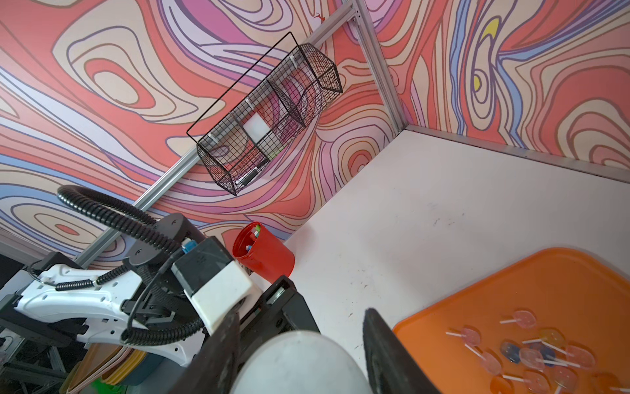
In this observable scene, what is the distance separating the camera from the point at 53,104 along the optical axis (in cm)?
48.8

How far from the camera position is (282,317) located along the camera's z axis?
0.192 metres

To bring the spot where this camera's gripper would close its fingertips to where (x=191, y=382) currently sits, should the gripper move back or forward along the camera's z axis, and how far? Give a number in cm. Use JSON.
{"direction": "back", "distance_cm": 3.5}

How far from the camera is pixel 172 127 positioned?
1.903 feet

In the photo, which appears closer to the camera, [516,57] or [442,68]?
[516,57]

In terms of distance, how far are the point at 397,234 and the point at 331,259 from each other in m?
0.179

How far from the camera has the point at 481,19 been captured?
0.409 meters

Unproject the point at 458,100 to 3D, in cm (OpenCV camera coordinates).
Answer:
(39.0, -22.5, 55.5)

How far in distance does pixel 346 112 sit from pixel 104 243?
0.805 meters

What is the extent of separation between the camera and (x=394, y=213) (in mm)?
565

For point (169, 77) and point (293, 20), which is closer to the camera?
point (169, 77)

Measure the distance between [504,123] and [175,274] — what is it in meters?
0.667

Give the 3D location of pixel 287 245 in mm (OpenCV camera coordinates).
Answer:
(-55, 152, 738)

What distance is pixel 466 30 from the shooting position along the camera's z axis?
441 millimetres

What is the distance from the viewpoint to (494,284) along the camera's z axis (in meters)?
0.361

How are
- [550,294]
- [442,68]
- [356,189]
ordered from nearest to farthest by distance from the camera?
1. [550,294]
2. [442,68]
3. [356,189]

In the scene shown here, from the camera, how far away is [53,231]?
58.1 centimetres

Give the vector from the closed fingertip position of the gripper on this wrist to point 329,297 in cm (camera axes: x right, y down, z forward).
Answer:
(5.9, 17.4, 43.3)

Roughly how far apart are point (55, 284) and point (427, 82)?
0.849 m

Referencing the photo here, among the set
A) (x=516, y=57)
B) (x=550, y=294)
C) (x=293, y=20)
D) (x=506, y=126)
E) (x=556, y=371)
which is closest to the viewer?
(x=556, y=371)

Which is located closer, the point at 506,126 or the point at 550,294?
the point at 550,294

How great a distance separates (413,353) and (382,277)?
0.138 meters

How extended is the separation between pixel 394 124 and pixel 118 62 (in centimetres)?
80.2

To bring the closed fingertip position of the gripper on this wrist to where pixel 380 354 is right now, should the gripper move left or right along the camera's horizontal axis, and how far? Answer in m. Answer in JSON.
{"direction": "right", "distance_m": 0.025}

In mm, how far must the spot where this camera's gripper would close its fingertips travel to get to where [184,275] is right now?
85

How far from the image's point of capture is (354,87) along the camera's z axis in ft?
2.316

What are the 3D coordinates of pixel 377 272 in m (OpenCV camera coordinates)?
(0.164, 0.159, 0.495)
